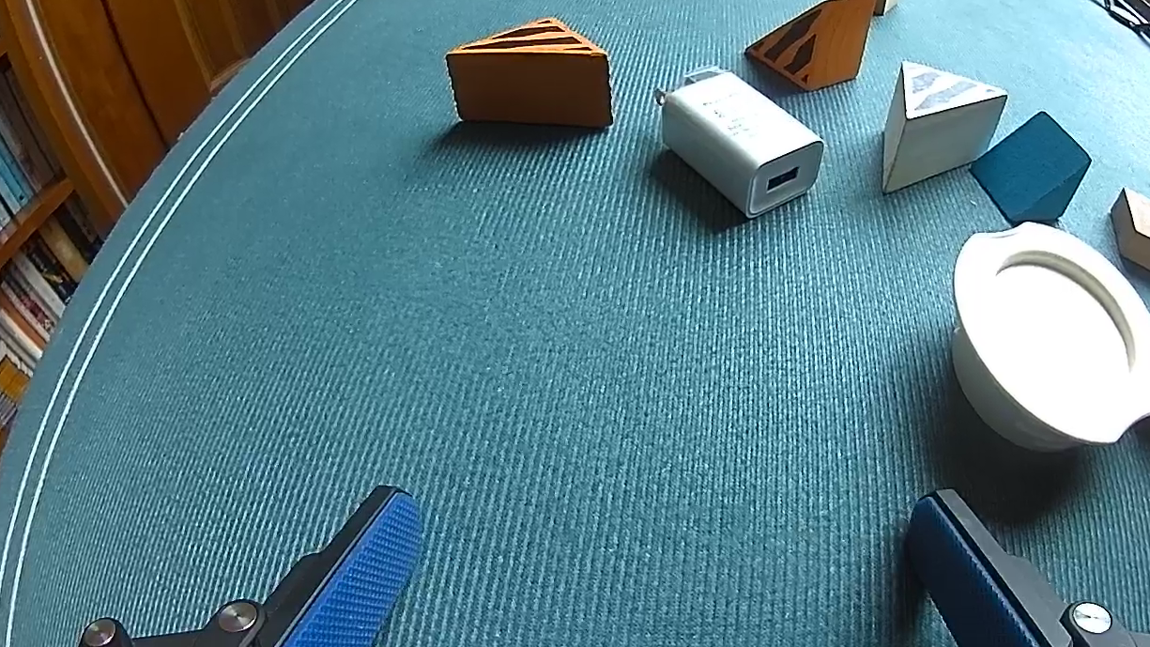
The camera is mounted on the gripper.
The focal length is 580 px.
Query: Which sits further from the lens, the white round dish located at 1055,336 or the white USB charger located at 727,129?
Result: white USB charger
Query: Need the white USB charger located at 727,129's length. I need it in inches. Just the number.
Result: 1.9
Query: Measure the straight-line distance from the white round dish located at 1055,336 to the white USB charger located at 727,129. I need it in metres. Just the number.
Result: 0.104
